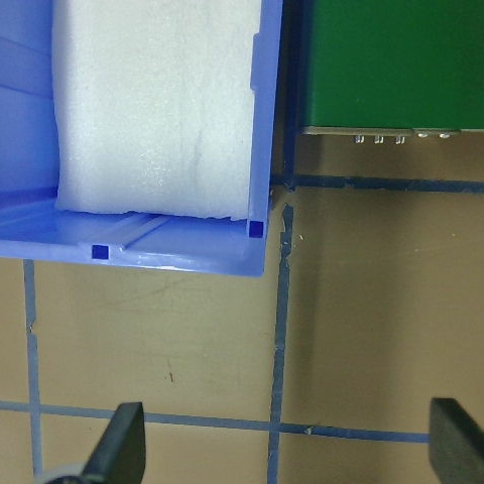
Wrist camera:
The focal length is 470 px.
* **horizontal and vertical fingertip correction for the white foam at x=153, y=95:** Left by 8.9 centimetres, up by 15.5 centimetres
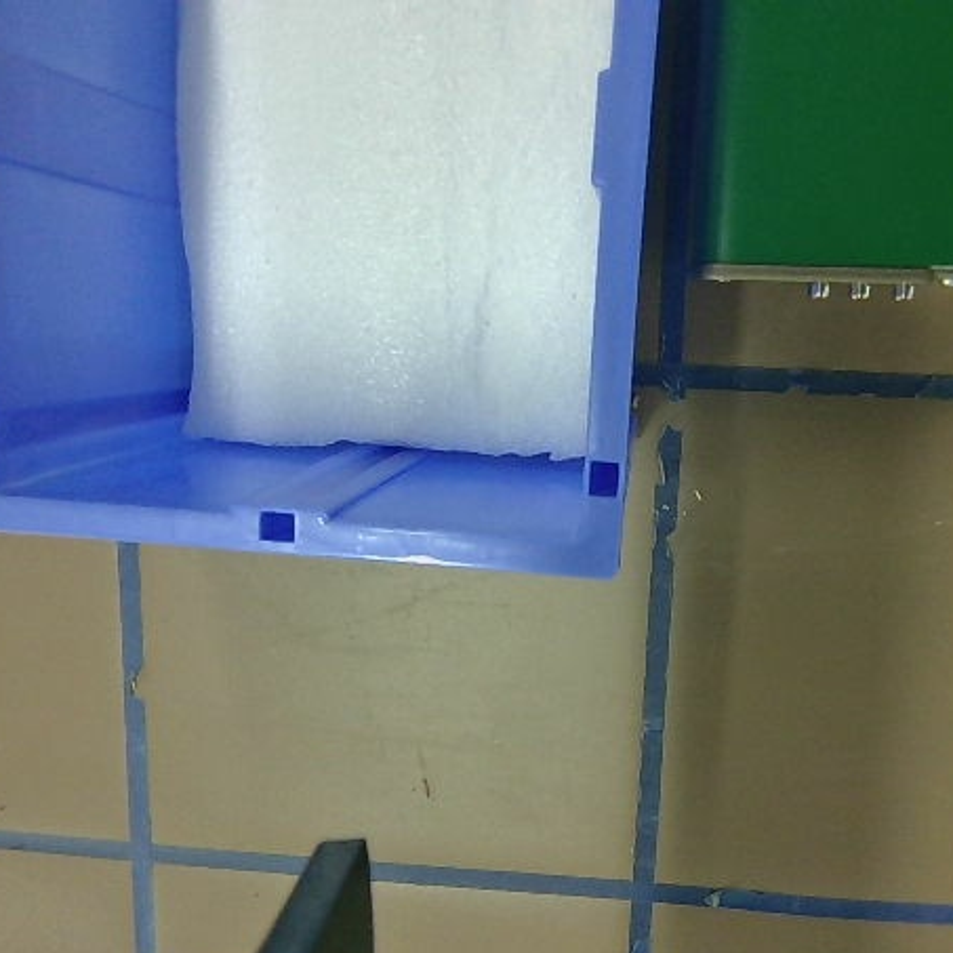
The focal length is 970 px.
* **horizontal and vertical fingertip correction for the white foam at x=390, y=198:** Left by 8.9 centimetres, up by 15.5 centimetres
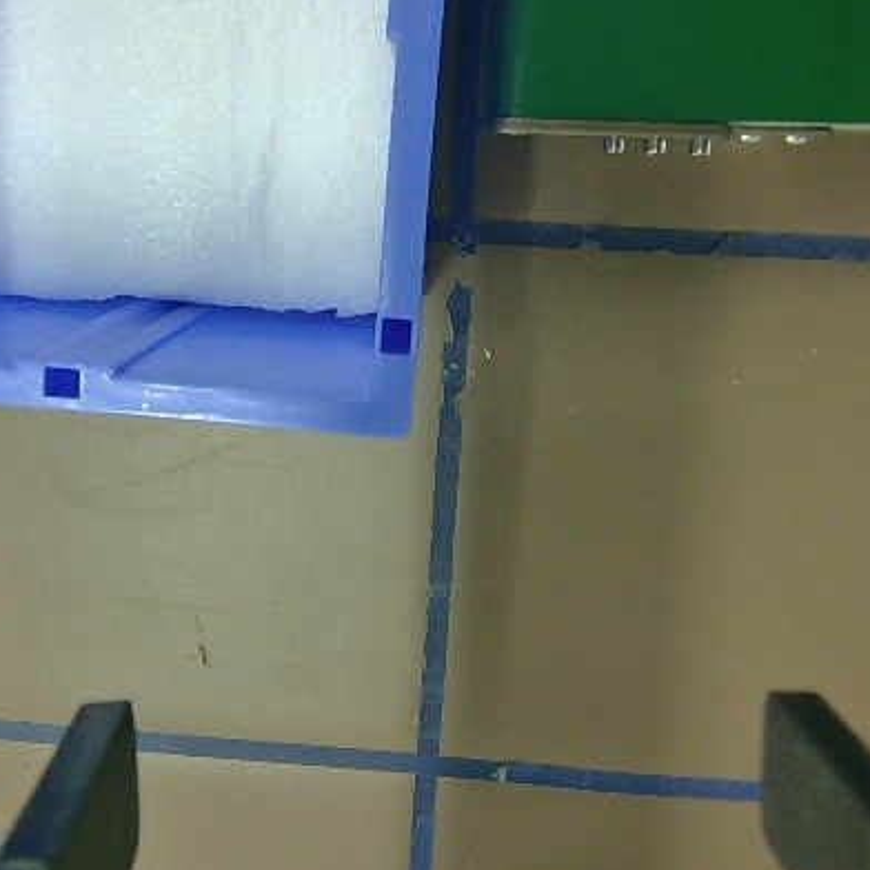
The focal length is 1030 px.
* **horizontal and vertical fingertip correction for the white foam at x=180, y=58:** Left by 8.2 centimetres, up by 14.4 centimetres
